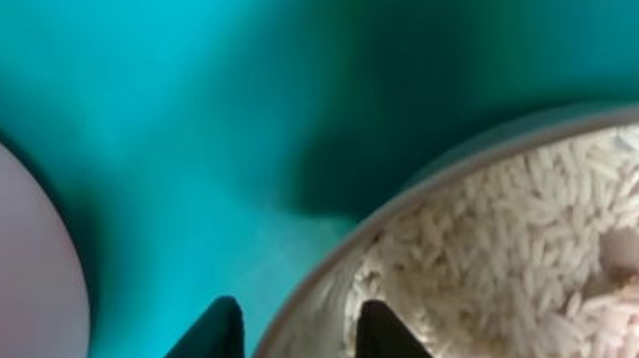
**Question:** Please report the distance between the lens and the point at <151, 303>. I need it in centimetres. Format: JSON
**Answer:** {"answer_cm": 13.8}

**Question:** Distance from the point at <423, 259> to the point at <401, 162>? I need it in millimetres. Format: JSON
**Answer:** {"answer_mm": 20}

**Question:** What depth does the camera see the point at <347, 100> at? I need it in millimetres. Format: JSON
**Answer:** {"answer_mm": 110}

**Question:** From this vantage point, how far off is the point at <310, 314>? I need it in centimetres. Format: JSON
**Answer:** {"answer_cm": 9.9}

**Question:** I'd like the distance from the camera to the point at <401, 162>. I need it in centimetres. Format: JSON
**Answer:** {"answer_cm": 11.2}

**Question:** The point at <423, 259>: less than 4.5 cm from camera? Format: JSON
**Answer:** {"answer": false}

